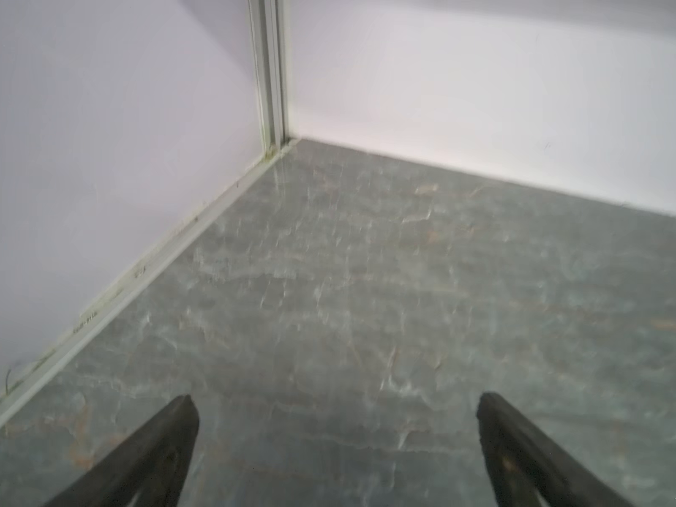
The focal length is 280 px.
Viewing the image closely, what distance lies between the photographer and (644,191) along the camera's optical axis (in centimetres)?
37.5

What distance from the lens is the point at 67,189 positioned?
0.731 ft

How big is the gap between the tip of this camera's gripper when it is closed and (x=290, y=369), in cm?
11.1

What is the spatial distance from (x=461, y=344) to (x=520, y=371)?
0.135 ft

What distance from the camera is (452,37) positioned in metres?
0.355

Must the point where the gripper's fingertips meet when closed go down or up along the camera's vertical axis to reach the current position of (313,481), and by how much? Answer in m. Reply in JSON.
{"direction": "down", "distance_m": 0.067}

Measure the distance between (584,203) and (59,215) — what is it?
1.843 ft

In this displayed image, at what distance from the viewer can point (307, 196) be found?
1.139 ft

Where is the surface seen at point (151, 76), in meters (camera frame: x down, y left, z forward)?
(-0.160, 0.181, 0.267)

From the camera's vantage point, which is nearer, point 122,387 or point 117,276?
point 122,387

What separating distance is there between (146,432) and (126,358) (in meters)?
0.159

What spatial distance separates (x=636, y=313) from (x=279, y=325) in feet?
0.993

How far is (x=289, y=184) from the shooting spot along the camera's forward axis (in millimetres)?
363

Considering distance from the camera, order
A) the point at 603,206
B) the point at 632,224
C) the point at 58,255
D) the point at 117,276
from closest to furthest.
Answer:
the point at 58,255 → the point at 117,276 → the point at 632,224 → the point at 603,206

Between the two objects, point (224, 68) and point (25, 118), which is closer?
point (25, 118)

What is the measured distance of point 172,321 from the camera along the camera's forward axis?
21.8 cm

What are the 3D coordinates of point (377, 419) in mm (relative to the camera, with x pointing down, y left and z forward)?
(97, -25, 180)

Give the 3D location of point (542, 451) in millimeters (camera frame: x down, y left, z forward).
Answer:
(44, -48, 69)

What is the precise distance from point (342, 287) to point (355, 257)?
0.038m

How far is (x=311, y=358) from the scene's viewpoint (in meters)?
0.205

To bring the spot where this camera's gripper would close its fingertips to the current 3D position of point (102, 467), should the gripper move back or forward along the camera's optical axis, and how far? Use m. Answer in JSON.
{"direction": "back", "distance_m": 0.032}

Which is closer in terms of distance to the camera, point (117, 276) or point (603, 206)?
point (117, 276)

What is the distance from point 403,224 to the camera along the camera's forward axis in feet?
1.052

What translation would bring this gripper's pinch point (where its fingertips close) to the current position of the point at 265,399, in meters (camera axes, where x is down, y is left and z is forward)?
(0.039, 0.043, 0.089)

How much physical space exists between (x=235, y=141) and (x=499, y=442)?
423mm

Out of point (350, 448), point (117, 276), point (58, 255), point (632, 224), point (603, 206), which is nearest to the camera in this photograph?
point (350, 448)

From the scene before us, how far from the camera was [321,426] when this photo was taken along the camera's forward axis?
0.574 feet
